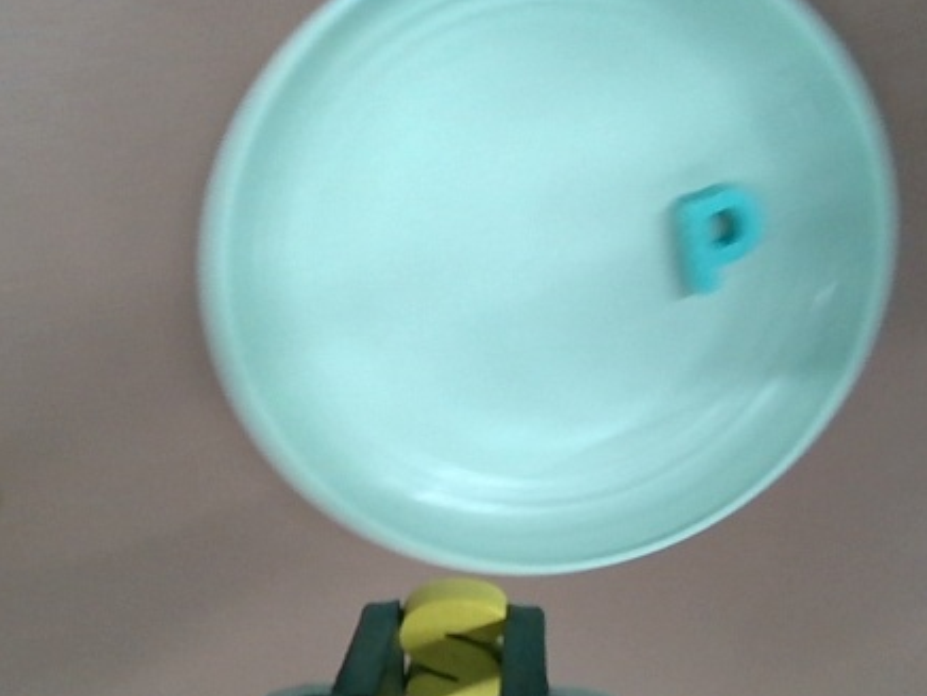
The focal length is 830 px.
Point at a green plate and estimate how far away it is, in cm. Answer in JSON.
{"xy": [466, 337], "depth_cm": 26.4}
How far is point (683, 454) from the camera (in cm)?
28.4
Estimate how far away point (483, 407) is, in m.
0.276
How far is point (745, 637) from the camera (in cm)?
33.9
